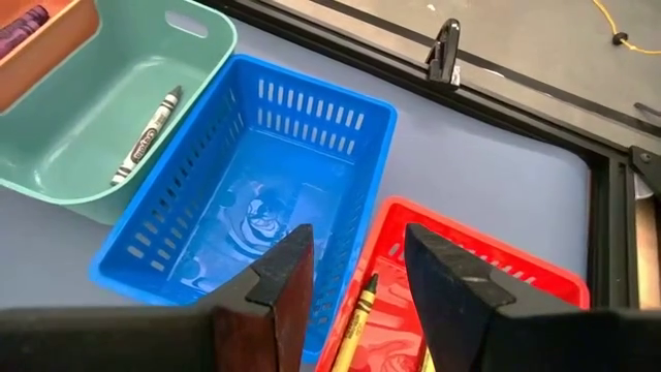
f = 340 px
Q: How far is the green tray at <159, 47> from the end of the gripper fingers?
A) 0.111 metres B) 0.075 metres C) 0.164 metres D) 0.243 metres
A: D) 0.243 metres
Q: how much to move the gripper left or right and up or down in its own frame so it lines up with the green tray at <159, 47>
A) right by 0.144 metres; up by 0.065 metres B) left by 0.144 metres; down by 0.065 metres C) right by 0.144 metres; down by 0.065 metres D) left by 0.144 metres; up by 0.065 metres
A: D) left by 0.144 metres; up by 0.065 metres
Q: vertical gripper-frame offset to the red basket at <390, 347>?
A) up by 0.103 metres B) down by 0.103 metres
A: B) down by 0.103 metres
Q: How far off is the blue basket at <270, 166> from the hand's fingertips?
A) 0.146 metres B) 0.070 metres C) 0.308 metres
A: A) 0.146 metres
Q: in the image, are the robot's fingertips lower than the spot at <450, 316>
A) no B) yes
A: A) no
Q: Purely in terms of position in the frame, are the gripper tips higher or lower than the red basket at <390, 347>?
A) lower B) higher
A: B) higher
